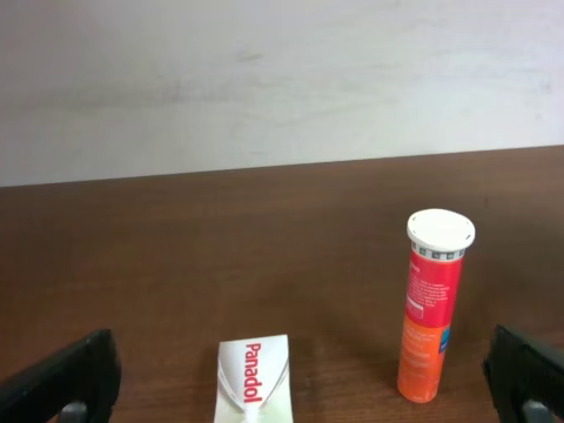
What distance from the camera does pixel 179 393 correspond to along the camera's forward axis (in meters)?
0.28

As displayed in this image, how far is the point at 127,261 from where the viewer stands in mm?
432

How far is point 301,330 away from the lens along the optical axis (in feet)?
1.05

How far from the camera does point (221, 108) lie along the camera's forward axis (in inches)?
22.95

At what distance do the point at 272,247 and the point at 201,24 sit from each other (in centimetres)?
32.6

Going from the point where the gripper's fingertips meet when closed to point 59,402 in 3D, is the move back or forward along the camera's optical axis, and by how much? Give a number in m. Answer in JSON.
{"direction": "back", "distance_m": 0.020}

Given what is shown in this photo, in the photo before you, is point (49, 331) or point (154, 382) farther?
point (49, 331)

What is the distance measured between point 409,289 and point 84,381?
0.18 m

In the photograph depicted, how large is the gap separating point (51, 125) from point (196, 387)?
1.627 ft

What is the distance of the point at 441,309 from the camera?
20.8cm

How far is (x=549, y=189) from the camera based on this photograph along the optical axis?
0.48 meters

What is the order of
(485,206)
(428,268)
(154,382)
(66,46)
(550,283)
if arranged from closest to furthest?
(428,268)
(154,382)
(550,283)
(485,206)
(66,46)

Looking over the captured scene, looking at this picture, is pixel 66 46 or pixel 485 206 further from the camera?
pixel 66 46

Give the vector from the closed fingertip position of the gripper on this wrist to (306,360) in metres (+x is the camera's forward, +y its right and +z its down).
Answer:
(0.199, 0.014, 0.081)

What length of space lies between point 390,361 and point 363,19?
1.477ft

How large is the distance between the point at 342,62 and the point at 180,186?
0.30 metres

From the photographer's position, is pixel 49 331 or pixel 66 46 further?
pixel 66 46

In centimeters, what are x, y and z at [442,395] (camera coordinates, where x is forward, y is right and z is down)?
(25.6, 11.1, 12.7)

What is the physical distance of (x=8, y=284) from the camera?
0.42m

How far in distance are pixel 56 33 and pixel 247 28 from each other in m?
0.26

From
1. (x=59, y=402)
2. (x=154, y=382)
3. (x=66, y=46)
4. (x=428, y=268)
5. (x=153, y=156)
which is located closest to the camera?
(x=59, y=402)

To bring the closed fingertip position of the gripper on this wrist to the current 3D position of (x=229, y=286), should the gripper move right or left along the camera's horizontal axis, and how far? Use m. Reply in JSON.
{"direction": "left", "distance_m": 0.056}

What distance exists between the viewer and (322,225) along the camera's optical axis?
1.512ft

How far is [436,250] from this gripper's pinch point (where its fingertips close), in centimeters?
11.9

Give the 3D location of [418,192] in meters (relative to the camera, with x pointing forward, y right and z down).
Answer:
(0.510, 0.187, -0.026)

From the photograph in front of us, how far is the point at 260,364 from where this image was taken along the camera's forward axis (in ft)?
0.85

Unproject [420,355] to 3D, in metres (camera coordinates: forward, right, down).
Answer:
(0.230, 0.086, 0.089)
